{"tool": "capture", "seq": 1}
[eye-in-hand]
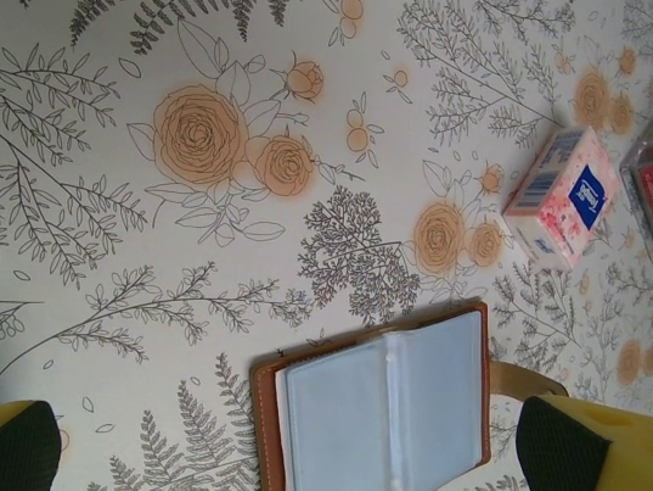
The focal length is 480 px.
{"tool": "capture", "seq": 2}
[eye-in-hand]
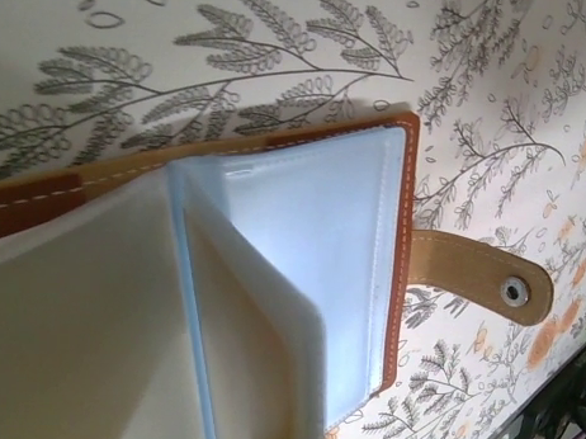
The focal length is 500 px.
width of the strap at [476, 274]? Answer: 20 millimeters.
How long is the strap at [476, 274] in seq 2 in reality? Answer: 50 millimeters.
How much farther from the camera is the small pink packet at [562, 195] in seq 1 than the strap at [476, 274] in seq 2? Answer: 113 millimeters.
